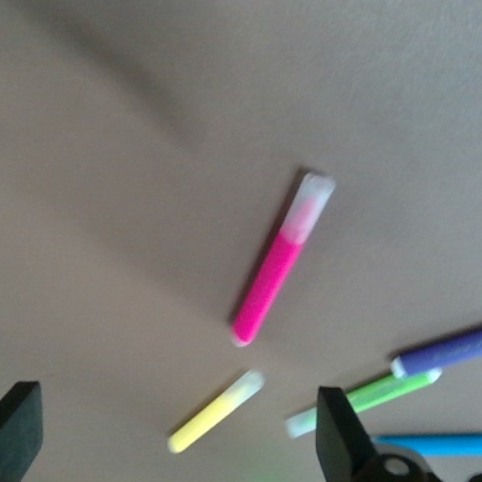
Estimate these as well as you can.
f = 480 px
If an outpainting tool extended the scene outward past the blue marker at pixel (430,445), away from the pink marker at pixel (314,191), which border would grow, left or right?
right

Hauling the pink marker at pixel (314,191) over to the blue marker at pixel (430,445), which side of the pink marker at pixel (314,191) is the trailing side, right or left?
left

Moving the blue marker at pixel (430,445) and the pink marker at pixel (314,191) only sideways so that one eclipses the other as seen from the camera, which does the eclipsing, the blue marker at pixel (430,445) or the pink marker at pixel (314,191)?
the pink marker

